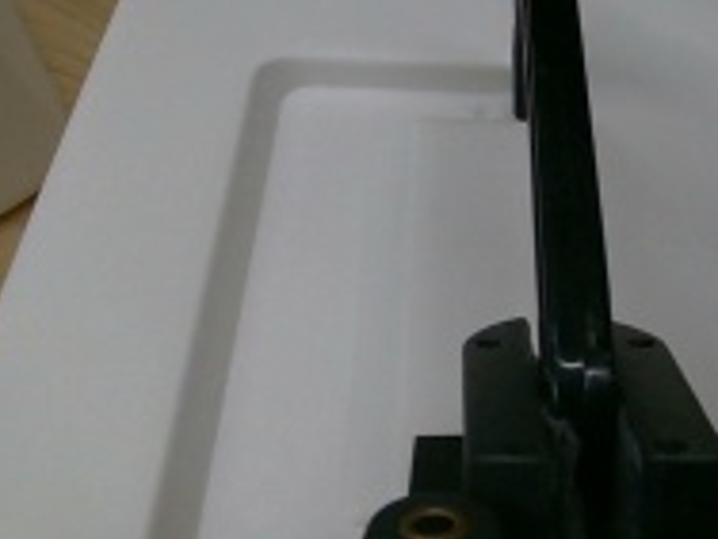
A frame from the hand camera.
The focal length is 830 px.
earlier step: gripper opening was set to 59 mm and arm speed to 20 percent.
Q: From the camera, how far is the spot at (322,399)?
A: about 170 millimetres
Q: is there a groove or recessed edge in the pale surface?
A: yes, there's a rounded recessed outline in it.
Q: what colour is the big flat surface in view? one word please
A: white
Q: Relative to the camera, is the spot at (276,422) nearer than the spot at (570,391)?
A: no
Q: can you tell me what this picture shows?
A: a black gripper mechanism hangs over a plain pale panel with a rounded recess, with a bit of something wood-coloured at the left edge.
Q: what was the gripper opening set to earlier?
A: it was set to 59 mm.
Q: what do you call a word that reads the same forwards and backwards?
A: a palindrome
Q: What's the camera depth reading for the point at (563,158)?
A: about 101 millimetres
